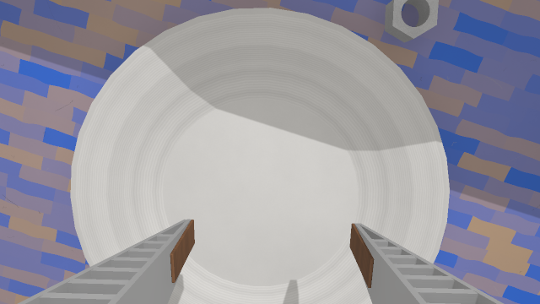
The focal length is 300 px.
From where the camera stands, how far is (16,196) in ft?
0.702

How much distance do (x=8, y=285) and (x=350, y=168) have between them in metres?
0.266

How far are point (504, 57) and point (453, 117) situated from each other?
48mm

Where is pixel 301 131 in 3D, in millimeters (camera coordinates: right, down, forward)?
(21, -14, 199)

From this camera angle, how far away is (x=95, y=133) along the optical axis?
0.182 m

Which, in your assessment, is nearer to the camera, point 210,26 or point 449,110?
point 210,26

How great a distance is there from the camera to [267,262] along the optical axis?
0.216 m

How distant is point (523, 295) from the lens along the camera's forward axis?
0.222 m

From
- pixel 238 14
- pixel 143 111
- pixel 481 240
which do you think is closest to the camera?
pixel 238 14

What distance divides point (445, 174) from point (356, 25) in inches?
4.17

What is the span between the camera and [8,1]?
19.0 centimetres

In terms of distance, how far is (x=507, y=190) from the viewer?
0.682ft

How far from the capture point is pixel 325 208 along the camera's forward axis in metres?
0.208

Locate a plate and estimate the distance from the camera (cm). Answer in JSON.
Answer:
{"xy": [260, 157], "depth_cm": 20.2}

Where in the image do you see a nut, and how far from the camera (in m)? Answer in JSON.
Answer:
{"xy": [423, 21], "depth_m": 0.180}

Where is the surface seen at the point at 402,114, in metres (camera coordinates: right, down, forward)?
(0.079, -0.022, 0.180)

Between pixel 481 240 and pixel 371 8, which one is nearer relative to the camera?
pixel 371 8

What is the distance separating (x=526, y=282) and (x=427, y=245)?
0.098m

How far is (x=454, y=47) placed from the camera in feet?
0.629
